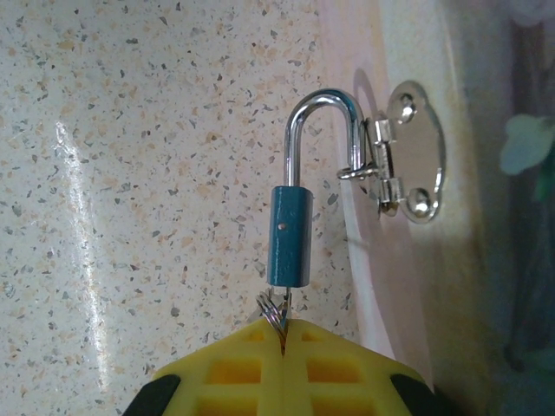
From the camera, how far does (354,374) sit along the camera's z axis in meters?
0.07

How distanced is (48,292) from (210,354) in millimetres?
92

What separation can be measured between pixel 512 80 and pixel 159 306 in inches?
4.97

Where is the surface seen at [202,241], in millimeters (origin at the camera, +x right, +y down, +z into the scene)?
(-29, 11, 130)

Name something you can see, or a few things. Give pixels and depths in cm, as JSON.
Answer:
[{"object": "thin metal key", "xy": [284, 303], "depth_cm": 8.6}]

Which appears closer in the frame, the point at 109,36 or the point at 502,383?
the point at 502,383

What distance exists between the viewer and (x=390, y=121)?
6.3 cm

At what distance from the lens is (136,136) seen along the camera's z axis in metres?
0.13

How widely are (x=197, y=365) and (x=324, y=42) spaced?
4.71 inches

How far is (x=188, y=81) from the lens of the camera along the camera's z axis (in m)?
0.13

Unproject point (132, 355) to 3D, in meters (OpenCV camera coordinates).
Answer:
(-0.056, 0.055, 0.129)

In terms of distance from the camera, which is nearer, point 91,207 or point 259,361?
point 259,361

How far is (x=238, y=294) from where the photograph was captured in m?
0.13

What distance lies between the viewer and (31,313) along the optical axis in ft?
0.42

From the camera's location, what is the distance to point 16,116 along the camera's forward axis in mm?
126

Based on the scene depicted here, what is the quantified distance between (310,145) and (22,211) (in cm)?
11.2

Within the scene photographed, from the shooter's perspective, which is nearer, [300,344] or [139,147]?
[300,344]

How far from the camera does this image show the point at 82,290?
5.05 inches
